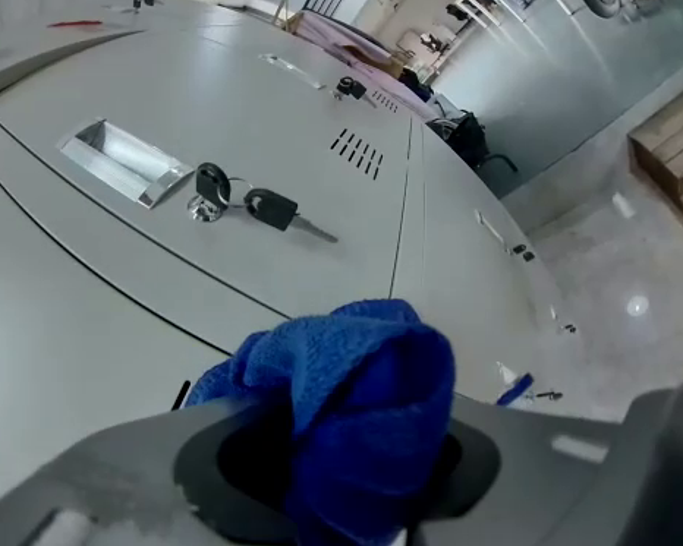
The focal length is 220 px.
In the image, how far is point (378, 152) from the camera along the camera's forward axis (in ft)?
0.79

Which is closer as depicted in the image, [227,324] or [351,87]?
[227,324]

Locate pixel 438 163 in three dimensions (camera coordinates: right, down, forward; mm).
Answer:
(178, -198, 360)

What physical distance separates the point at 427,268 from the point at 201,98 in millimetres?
245

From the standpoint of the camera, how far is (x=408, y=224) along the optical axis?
0.20 meters

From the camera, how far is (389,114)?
342 millimetres

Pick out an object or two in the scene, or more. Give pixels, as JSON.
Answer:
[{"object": "bunched blue cloth", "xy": [358, 403]}]

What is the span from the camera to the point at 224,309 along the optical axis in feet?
0.30

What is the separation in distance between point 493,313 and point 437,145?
1.227 ft

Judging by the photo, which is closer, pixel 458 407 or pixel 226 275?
pixel 458 407

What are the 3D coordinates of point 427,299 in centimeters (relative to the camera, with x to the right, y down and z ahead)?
(6.9, 2.1, 17.3)

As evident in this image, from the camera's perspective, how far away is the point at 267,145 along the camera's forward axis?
14.9 cm

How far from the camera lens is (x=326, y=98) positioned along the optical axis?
242 millimetres

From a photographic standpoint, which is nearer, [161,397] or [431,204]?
[161,397]

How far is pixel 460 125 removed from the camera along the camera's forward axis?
93.5 centimetres

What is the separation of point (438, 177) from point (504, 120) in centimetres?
141.9

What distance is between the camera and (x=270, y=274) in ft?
0.36

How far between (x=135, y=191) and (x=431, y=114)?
1348 mm
